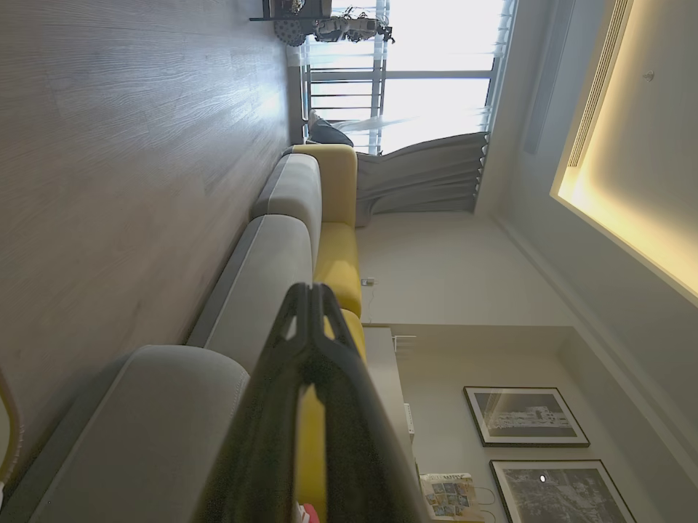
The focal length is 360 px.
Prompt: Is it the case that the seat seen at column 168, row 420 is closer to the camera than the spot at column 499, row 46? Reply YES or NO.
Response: YES

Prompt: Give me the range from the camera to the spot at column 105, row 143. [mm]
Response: Roughly 692 millimetres.

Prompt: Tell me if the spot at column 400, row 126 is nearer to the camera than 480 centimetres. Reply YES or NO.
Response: YES

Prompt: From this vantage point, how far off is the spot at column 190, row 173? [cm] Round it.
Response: I'd say 113 centimetres.

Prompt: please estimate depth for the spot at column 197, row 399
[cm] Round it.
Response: 57 centimetres.

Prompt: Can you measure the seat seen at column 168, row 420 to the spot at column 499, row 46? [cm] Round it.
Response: Just about 409 centimetres.

